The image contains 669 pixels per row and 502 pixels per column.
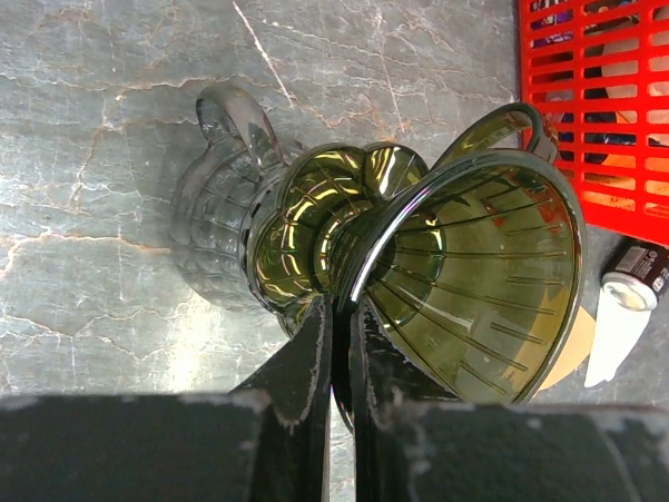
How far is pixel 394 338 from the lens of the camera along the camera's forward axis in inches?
7.89

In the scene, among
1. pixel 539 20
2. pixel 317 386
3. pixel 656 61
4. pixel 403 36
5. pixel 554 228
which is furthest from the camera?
pixel 539 20

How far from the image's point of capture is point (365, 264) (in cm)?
12.6

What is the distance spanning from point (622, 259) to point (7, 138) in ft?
1.723

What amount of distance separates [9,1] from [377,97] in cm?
21.5

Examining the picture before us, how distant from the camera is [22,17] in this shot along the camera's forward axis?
236mm

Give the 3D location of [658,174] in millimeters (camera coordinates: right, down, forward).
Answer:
(208, -49, 299)

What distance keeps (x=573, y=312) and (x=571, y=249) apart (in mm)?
23

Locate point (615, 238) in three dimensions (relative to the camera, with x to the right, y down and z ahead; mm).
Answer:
(302, -13, 505)

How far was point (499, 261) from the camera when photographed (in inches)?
7.49

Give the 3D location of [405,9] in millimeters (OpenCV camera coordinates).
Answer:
(50, -171, 335)

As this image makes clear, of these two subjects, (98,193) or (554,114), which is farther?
(554,114)

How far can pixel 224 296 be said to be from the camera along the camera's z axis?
0.990ft

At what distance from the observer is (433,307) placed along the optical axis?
0.674 feet

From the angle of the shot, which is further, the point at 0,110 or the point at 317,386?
the point at 0,110

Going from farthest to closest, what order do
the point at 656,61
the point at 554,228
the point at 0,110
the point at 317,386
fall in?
the point at 656,61 > the point at 0,110 > the point at 554,228 > the point at 317,386

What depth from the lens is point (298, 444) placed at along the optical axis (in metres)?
0.044

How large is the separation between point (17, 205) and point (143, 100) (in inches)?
3.32

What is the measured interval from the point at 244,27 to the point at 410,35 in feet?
0.405

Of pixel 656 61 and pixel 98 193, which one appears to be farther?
pixel 656 61

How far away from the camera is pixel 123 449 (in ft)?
0.104

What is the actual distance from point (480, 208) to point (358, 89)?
177 millimetres

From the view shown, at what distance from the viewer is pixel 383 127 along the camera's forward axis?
1.130 ft
